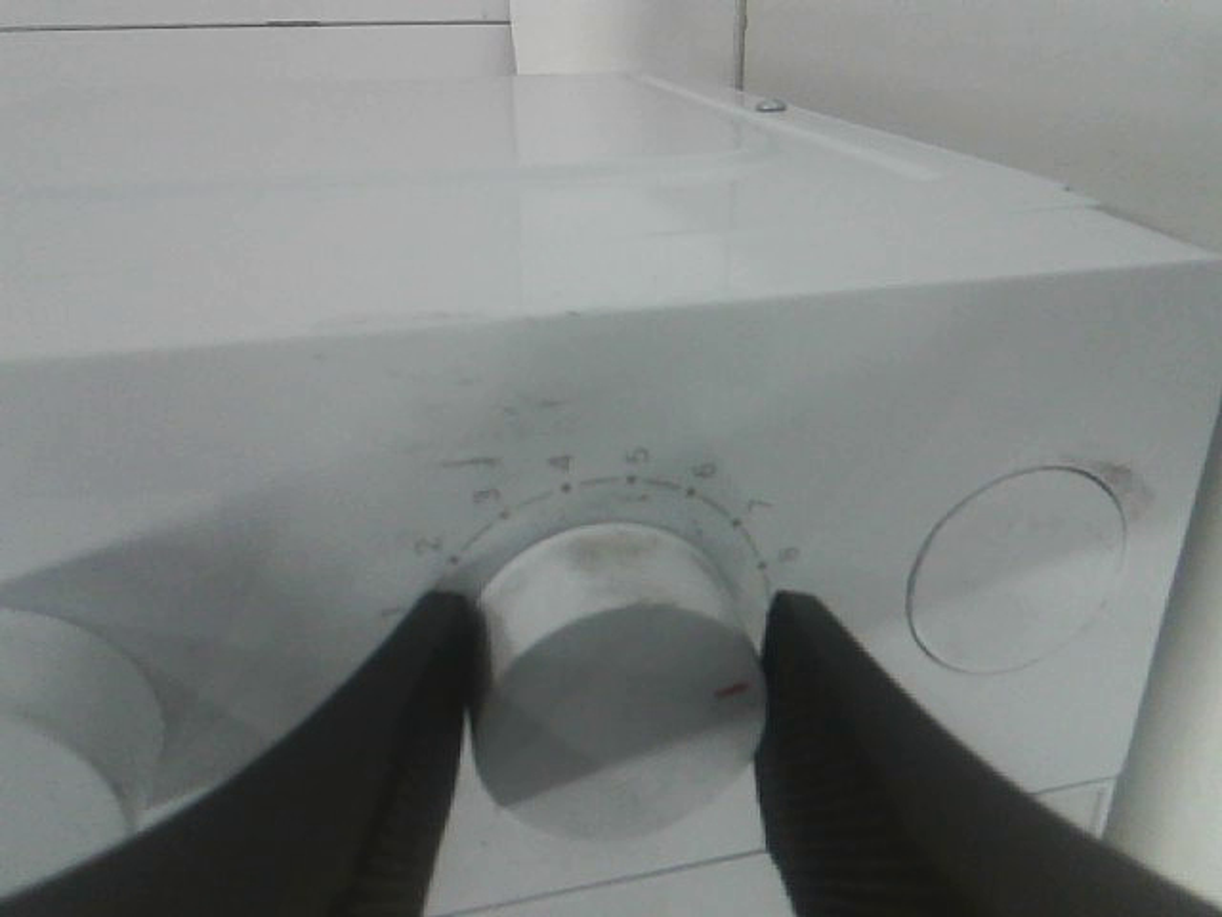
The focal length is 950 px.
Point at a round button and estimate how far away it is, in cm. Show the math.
Position in the image: (1016, 572)
Endpoints: (915, 635), (1118, 506)
Apparent size = sqrt((1118 - 915)^2 + (635 - 506)^2) = 241 px
Real size: about 3.3 cm
Depth = focal length * real size / apparent size = 950 * 3.3 / 241 = 13.0 cm
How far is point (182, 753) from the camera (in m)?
0.116
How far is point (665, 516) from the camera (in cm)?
11.6
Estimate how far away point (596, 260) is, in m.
0.121
